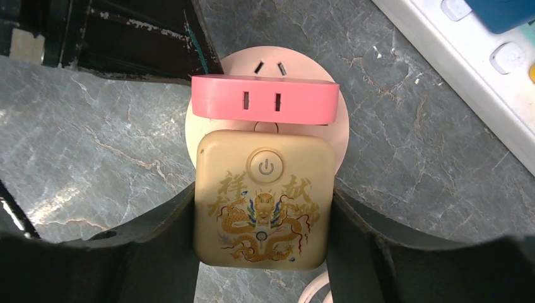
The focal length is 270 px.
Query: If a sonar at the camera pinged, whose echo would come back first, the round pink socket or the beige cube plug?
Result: the beige cube plug
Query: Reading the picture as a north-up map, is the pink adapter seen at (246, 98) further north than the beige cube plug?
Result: yes
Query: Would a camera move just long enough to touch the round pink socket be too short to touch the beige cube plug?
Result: no
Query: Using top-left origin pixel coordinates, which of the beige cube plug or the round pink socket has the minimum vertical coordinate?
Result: the round pink socket
